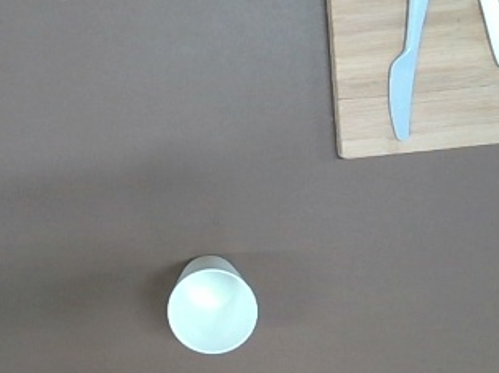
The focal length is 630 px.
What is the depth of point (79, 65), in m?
0.576
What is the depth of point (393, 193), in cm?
60.2
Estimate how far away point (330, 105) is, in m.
0.587
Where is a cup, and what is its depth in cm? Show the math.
Pixel: (211, 309)
Opposite edges: (180, 277), (244, 341)
Span in pixels = √((244 - 180)² + (341 - 277)²) = 91 px
Actual span ≈ 7.7 cm
Distance = focal length · actual span / span in pixels = 630 · 7.7 / 91 = 53.3 cm
